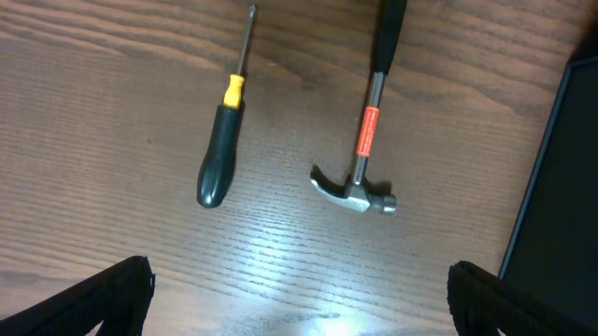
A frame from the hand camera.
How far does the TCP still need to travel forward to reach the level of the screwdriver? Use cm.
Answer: Something like 12.6 cm.
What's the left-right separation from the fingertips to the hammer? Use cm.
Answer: Estimate: 3.8 cm to the right.
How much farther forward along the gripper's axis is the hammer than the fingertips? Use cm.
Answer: Estimated 12.1 cm.
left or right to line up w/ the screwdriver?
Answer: Left, judging by the image.
